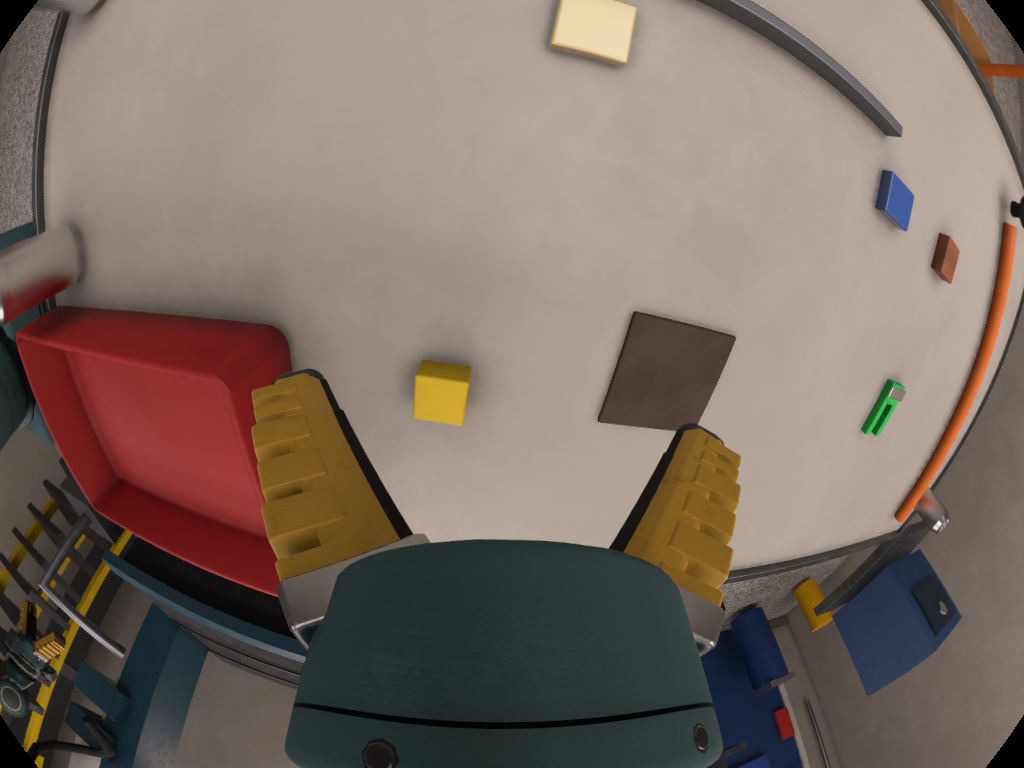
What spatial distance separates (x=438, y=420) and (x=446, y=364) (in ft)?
0.125

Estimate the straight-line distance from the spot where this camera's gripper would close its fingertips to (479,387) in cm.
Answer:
14.5

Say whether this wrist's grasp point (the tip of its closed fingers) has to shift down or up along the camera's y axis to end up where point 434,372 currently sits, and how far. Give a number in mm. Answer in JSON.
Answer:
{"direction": "up", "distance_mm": 25}

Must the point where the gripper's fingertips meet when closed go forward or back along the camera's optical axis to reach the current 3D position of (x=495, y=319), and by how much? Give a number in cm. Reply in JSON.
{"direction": "forward", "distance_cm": 11.7}

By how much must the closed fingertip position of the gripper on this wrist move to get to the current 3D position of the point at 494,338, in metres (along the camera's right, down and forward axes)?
(-0.009, -0.047, 0.124)

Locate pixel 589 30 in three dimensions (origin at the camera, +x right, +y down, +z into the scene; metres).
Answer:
(0.043, -0.197, 0.134)

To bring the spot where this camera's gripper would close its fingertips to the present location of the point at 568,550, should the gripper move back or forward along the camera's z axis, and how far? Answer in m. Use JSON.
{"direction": "back", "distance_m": 0.074}

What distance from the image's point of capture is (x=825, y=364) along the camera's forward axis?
258mm

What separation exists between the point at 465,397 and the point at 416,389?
0.032 m

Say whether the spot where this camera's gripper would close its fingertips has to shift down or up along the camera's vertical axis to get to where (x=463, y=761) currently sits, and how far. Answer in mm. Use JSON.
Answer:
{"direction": "down", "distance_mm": 16}

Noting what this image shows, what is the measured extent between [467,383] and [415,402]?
0.038 m

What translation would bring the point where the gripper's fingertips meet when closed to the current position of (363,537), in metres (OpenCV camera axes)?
(-0.023, 0.010, -0.060)

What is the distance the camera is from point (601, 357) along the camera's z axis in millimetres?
250

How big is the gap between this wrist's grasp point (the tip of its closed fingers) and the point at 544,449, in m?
0.179

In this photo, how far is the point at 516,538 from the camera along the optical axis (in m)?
0.350

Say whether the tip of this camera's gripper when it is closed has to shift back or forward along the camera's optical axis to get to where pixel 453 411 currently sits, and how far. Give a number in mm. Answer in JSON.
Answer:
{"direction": "forward", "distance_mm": 123}

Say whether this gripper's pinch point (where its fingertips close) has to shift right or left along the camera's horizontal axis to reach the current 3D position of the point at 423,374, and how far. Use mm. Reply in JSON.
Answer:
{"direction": "left", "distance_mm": 53}

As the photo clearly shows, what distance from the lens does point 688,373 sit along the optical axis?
0.829 feet

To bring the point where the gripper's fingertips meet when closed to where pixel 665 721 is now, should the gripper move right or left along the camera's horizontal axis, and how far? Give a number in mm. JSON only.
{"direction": "right", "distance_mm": 19}

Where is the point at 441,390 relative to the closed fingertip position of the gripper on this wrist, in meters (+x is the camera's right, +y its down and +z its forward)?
(-0.042, -0.013, 0.115)
